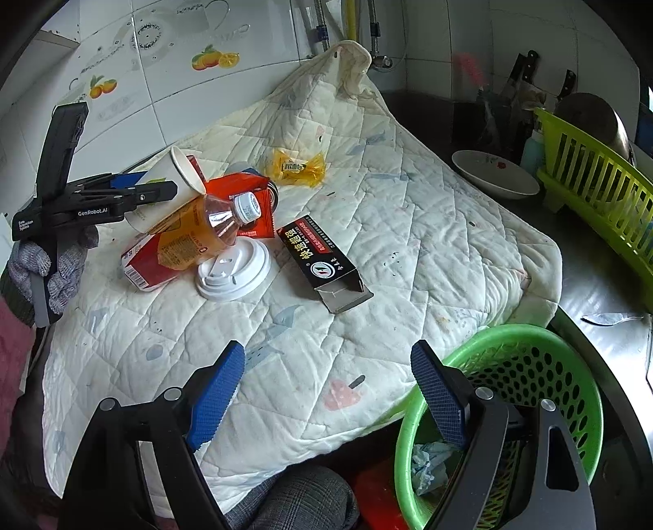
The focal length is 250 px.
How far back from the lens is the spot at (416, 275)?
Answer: 24.0 cm
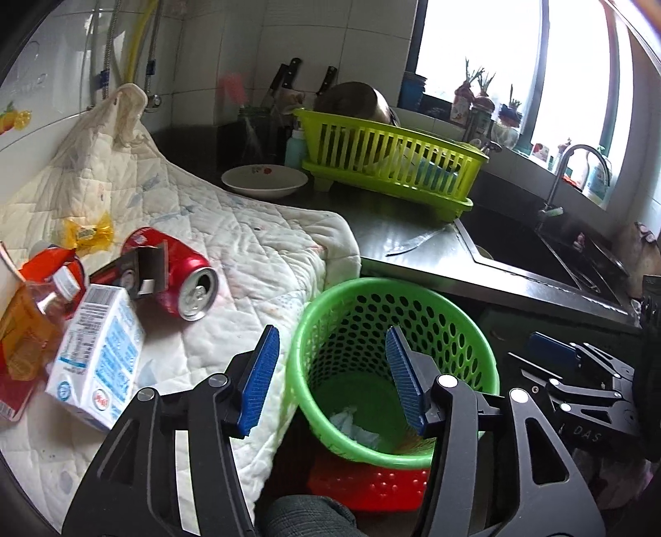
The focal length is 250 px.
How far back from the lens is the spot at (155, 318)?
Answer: 20.7 cm
